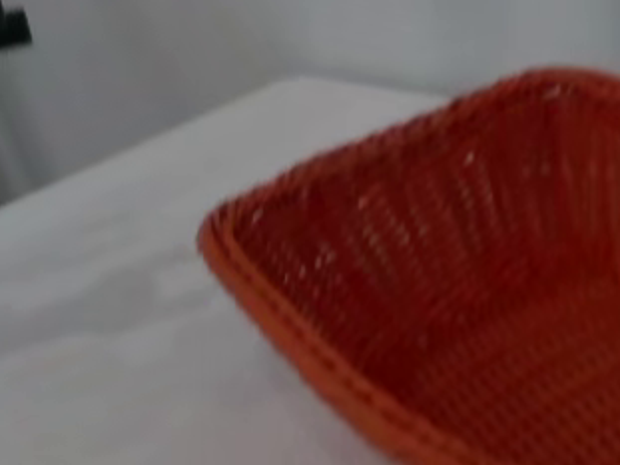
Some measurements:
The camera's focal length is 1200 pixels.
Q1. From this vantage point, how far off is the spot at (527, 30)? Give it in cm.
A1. Looks like 77.9 centimeters.

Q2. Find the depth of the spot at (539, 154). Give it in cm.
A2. It's 59.2 centimeters away.

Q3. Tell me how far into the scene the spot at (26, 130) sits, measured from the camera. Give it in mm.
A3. It's roughly 1572 millimeters from the lens.

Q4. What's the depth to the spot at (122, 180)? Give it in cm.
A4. The spot at (122, 180) sits about 91.2 centimeters away.

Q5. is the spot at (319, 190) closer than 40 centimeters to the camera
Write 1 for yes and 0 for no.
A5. 0

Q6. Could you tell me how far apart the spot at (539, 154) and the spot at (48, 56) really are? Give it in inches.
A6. 36.3 inches

